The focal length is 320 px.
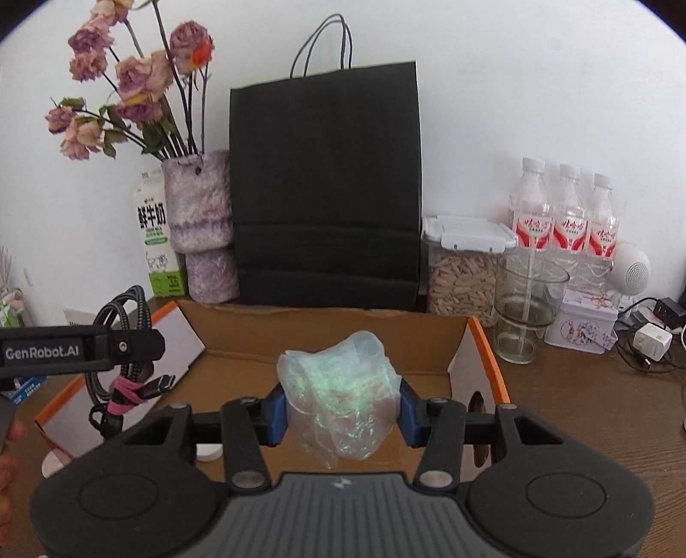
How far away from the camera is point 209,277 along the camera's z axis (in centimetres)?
47.4

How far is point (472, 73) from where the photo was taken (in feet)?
1.092

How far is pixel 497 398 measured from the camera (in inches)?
7.39

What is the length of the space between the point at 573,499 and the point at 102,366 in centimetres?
17.2

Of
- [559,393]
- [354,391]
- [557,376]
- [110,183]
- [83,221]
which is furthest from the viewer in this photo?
[83,221]

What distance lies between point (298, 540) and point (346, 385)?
7.9cm

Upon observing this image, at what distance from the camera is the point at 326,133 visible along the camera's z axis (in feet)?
1.098

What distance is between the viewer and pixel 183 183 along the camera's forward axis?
391mm

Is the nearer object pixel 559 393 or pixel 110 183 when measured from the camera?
pixel 559 393

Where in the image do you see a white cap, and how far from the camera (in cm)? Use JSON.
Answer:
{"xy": [208, 452], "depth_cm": 22.4}

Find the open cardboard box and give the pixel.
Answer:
(326,339)

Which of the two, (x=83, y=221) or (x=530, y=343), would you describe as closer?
(x=530, y=343)

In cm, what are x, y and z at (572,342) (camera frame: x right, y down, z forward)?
(29.7, 4.1, 33.4)

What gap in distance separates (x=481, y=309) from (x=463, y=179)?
192 mm

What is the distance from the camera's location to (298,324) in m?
0.322

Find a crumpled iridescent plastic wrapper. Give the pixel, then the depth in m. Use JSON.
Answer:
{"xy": [339, 395], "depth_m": 0.116}

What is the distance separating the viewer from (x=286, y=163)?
36.4 centimetres

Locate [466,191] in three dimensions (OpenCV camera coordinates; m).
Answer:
(0.180, -0.175, 0.420)

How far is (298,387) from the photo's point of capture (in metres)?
0.117

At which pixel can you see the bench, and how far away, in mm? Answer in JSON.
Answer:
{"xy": [592, 412], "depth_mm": 239}

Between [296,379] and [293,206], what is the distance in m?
0.313
